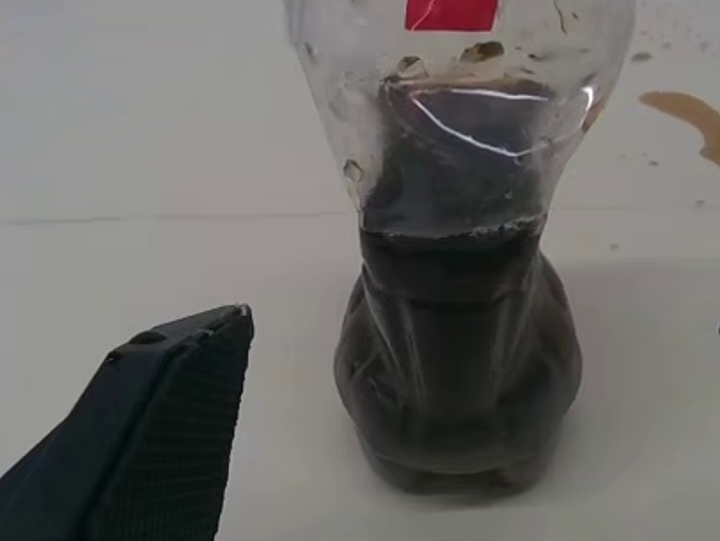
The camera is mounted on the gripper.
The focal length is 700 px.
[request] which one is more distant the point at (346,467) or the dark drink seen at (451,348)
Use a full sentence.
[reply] Checking the point at (346,467) against the dark drink seen at (451,348), the farther from the camera turns out to be the point at (346,467).
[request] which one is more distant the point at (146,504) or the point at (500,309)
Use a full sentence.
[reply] Checking the point at (146,504) against the point at (500,309), the farther from the camera turns out to be the point at (500,309).
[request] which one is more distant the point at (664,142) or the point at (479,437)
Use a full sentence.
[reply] Checking the point at (664,142) against the point at (479,437), the farther from the camera turns out to be the point at (664,142).
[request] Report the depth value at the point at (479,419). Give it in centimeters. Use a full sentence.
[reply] The camera's distance to the point at (479,419) comes out to 14 centimeters.
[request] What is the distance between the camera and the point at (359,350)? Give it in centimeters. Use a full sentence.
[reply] The point at (359,350) lies at roughly 15 centimeters from the camera.
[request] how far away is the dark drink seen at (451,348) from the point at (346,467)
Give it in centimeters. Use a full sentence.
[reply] The distance from the point at (346,467) to the dark drink seen at (451,348) is 5 centimeters.
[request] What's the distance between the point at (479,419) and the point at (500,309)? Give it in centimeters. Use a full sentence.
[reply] The point at (479,419) and the point at (500,309) are 3 centimeters apart.
